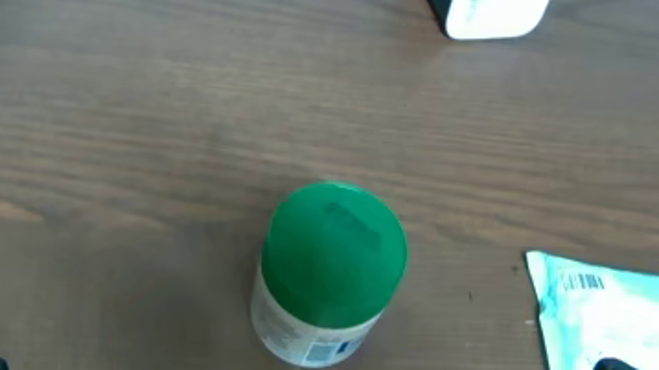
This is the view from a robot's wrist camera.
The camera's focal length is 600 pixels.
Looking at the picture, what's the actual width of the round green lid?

0.062 meters

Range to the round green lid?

0.270 meters

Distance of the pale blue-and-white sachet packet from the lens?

0.344 meters

